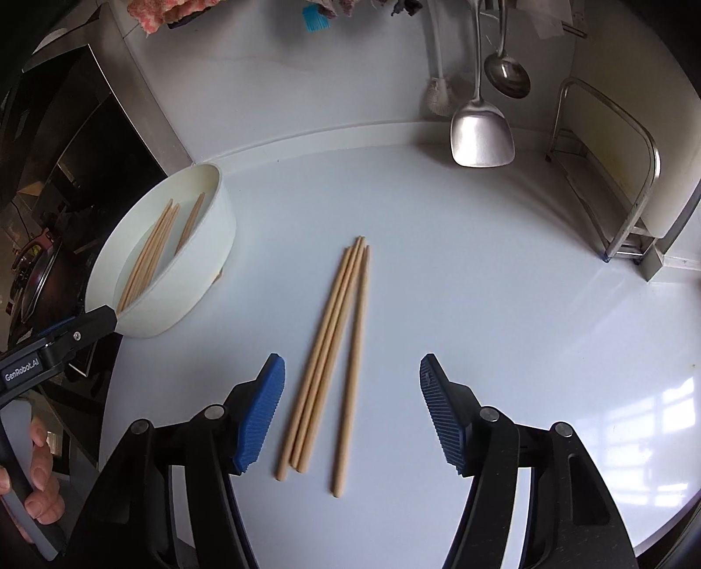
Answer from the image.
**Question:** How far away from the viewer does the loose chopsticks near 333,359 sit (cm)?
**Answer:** Close to 22.8 centimeters.

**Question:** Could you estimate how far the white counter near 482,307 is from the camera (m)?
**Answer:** Maybe 0.227 meters.

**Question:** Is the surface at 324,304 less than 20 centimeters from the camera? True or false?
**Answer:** False.

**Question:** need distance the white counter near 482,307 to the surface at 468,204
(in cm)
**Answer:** 14.0 centimeters

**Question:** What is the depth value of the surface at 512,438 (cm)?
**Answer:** That's 6.0 centimeters.

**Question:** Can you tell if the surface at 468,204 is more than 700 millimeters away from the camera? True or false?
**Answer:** False.

